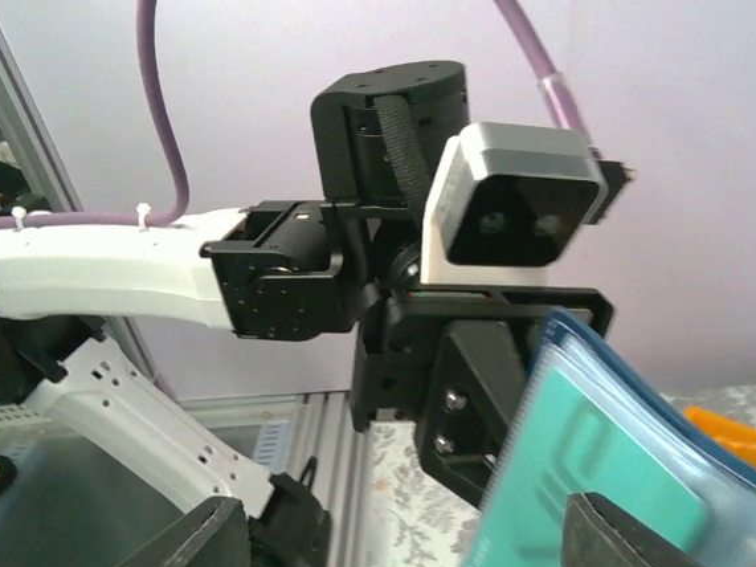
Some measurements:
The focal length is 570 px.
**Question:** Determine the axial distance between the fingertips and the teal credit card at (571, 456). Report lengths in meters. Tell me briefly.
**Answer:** About 0.047 m along the axis.

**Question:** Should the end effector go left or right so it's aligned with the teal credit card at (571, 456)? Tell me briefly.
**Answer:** Right!

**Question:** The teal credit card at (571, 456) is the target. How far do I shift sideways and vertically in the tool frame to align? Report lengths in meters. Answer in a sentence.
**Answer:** The gripper should go 0.041 m to the right and 0.022 m down.

